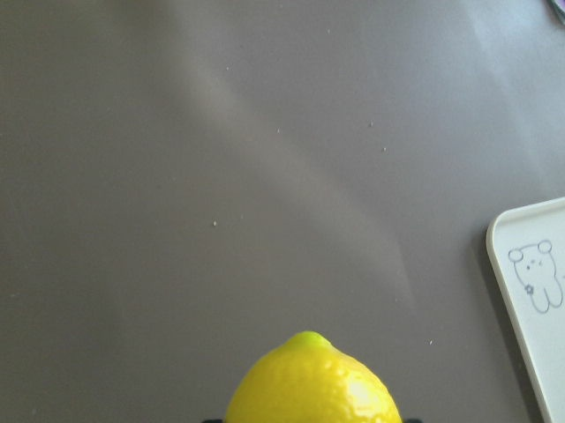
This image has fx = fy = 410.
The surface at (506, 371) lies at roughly 35.6 cm from the camera.
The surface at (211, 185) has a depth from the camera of 31.9 cm.
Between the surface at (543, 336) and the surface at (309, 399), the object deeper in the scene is the surface at (543, 336).
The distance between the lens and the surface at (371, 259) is 34.5 cm.
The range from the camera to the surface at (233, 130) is 33.8 cm.
